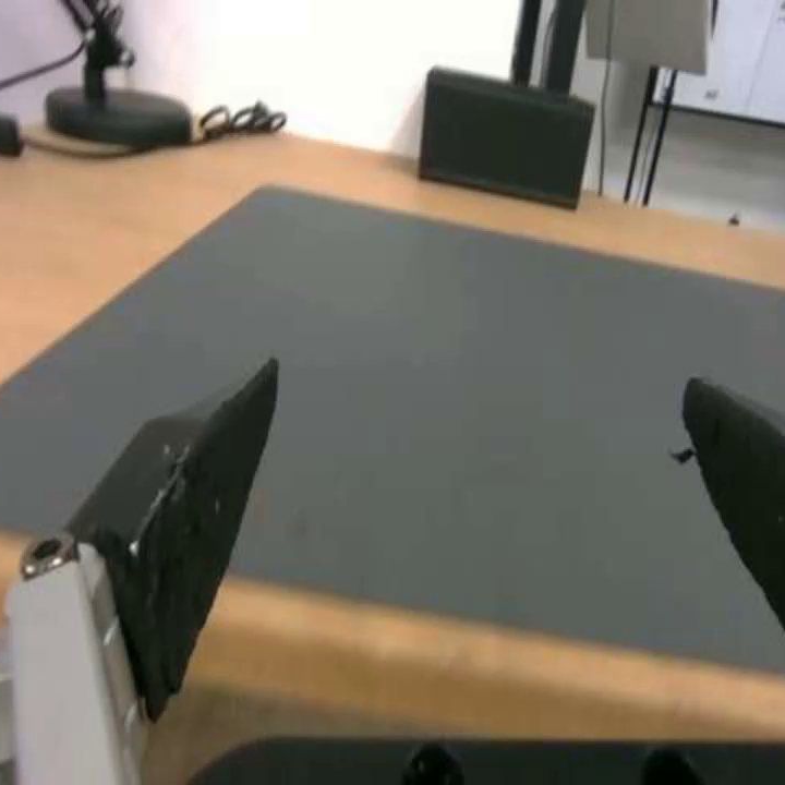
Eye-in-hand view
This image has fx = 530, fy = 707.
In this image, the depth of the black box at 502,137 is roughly 63.5 cm.
